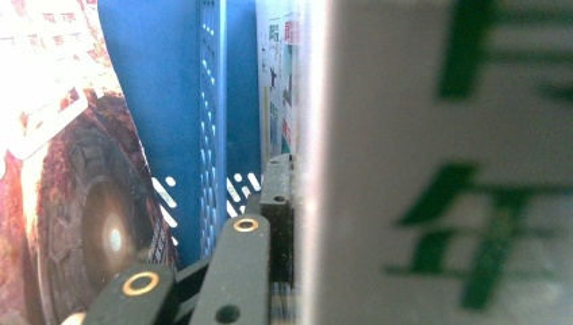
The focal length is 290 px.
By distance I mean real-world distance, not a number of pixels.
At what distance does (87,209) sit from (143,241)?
5.5cm

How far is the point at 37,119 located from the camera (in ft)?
0.283

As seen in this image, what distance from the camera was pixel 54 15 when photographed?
10.8cm

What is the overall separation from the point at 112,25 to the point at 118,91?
0.039m

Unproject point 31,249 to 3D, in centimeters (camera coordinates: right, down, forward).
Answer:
(-6.6, 2.3, 7.5)

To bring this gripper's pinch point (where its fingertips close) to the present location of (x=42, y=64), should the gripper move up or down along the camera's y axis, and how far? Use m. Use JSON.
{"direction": "up", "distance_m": 0.039}

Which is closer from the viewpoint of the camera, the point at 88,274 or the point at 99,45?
the point at 88,274

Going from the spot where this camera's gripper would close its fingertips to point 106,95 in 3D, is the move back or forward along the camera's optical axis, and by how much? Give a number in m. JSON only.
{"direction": "forward", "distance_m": 0.027}

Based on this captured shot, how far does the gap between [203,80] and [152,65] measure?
39mm

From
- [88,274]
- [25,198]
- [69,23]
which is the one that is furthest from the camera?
[69,23]

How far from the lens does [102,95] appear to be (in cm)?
13.6

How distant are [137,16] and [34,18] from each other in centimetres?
7.0

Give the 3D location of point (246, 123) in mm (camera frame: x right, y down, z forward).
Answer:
(-28, -27, 209)

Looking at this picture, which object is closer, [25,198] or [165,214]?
[25,198]

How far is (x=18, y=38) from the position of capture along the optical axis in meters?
0.086

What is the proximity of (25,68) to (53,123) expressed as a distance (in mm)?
17

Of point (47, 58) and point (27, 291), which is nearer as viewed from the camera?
point (27, 291)

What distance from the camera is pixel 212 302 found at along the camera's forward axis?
0.176 feet

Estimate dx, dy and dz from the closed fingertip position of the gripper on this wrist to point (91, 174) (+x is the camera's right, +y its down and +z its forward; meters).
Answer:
(-0.085, -0.002, -0.002)

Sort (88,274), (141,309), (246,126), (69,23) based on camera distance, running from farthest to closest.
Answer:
(246,126) > (69,23) > (88,274) > (141,309)

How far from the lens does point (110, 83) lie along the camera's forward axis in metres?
0.144

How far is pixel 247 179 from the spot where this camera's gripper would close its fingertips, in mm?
126

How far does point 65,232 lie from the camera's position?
89mm

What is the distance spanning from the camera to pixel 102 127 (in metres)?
0.130

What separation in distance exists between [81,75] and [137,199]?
0.065 meters

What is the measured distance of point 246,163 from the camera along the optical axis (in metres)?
0.224

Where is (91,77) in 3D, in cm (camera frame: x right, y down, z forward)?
(-8.7, -3.7, 12.9)
